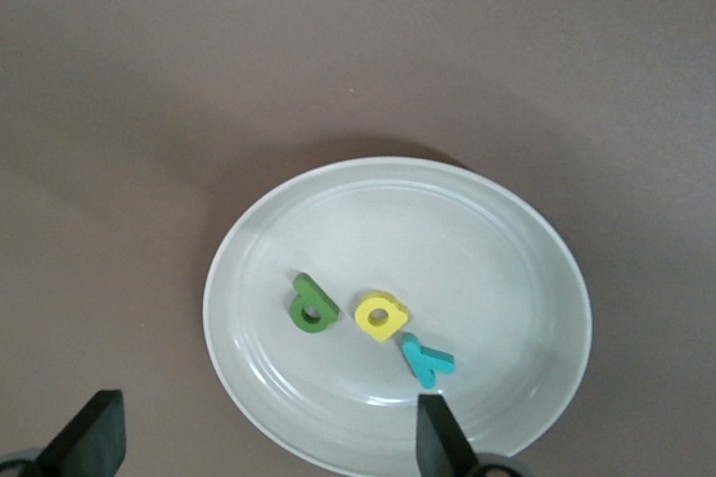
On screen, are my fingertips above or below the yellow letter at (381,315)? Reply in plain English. In the 2D image, the fingertips are below the yellow letter at (381,315).
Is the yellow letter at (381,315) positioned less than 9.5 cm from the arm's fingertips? No.
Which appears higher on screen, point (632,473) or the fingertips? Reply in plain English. The fingertips are higher in the photo.
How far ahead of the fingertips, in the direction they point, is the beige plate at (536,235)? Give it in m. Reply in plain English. The forward offset of the beige plate at (536,235) from the gripper's fingertips along the gripper's pointing direction is 0.073 m.
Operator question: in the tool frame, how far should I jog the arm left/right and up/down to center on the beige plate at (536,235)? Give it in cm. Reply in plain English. In gripper coordinates, pointing the fingers straight at the beige plate at (536,235) calls for a shift of 11.9 cm to the right and 4.6 cm up.
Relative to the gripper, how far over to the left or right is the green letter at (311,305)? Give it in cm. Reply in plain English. Centering the tool tip on the green letter at (311,305) calls for a sideways translation of 1.4 cm to the right.
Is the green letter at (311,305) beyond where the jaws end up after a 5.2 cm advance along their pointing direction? Yes.
